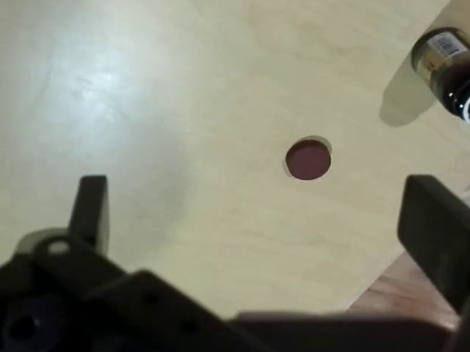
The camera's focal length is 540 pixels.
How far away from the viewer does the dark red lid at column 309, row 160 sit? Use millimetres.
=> 503 millimetres
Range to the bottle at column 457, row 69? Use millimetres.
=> 391 millimetres
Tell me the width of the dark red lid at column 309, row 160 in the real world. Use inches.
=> 1.7 inches
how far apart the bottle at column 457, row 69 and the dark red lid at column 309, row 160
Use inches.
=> 5.9 inches
